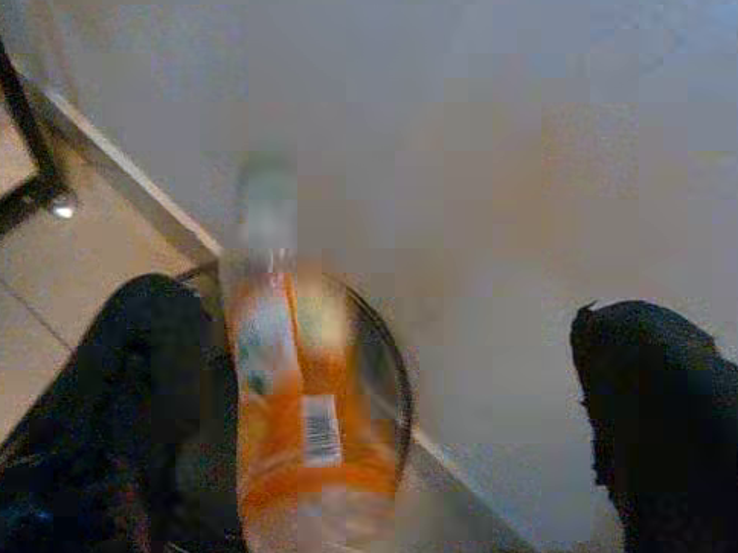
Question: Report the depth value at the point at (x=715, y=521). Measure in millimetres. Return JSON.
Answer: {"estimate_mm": 66}

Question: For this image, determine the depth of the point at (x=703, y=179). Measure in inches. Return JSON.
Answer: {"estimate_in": 9.9}

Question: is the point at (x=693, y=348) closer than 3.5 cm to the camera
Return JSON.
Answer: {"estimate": false}

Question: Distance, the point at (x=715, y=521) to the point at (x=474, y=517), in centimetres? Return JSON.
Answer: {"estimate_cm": 70.4}

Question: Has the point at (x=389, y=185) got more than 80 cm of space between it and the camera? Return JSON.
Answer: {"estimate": false}

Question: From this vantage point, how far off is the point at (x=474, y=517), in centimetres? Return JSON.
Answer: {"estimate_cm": 71.8}

